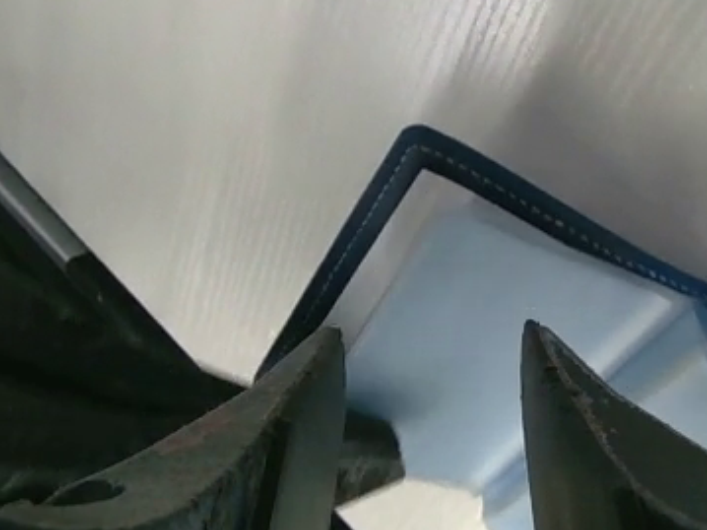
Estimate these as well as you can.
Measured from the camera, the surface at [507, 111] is 19.0 centimetres away.
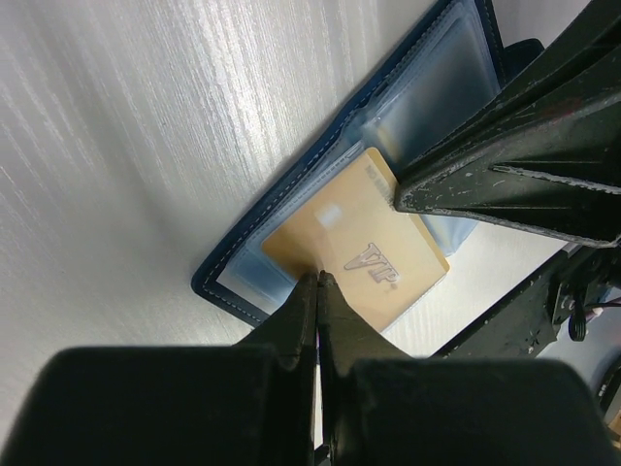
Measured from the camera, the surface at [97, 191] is 10.1 centimetres away.
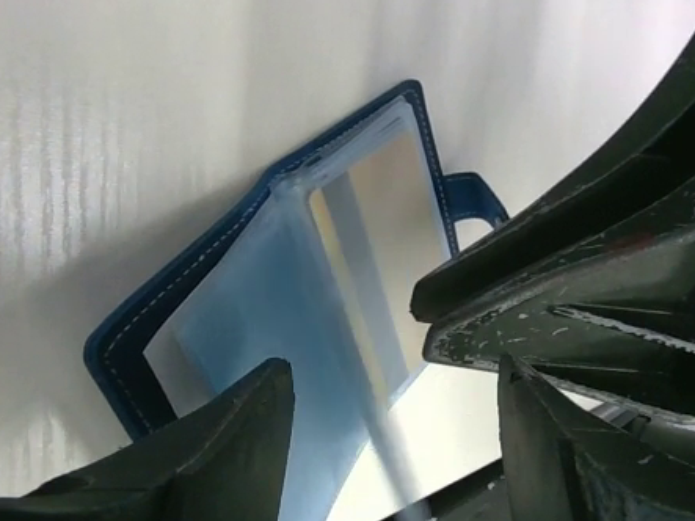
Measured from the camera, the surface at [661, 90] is 16.3 centimetres away.
